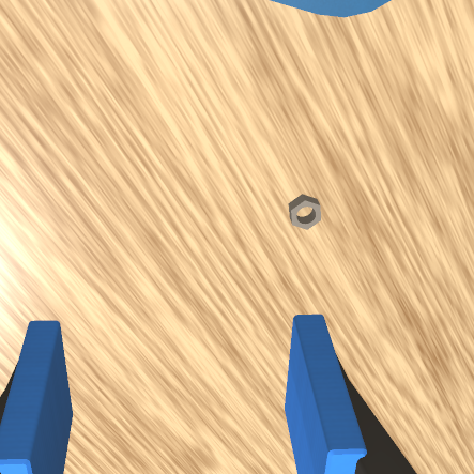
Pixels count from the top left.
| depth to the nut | 29.7 cm. |
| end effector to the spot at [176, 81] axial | 16.4 cm. |
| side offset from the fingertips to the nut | Right 6.0 cm. |
